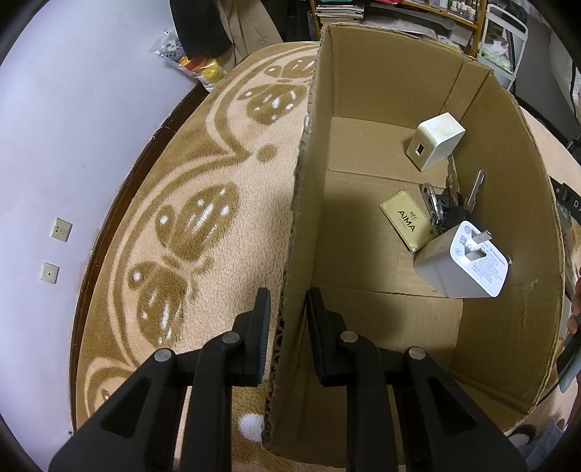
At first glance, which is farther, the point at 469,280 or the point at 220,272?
the point at 220,272

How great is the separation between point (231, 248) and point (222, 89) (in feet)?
0.948

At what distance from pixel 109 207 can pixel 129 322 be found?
0.902 meters

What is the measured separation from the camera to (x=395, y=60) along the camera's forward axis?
11.8cm

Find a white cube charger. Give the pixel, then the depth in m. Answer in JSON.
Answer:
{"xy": [436, 145], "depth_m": 0.134}

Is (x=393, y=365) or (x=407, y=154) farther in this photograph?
(x=407, y=154)

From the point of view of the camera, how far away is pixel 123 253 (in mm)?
241

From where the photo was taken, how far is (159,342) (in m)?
0.191

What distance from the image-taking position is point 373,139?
19.1cm

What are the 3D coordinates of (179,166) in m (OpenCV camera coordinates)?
(-0.142, -0.093, 0.261)

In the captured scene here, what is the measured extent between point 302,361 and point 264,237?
109 millimetres

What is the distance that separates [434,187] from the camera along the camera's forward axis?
0.558ft

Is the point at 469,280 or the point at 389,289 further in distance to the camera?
the point at 389,289

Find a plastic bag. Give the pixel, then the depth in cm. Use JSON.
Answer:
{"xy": [196, 65], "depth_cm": 68.5}

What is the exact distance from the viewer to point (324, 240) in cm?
17.4

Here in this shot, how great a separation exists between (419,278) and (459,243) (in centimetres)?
6.1

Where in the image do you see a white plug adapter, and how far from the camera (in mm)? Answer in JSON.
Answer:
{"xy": [461, 265], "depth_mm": 99}

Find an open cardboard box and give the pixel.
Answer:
(508, 181)

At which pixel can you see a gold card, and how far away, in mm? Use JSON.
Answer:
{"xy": [407, 219], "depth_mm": 167}

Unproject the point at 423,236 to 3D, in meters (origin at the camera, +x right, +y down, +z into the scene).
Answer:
(0.112, 0.000, 0.160)

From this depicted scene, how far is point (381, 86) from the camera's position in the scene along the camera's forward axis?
0.485 ft

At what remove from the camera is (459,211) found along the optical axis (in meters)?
0.140
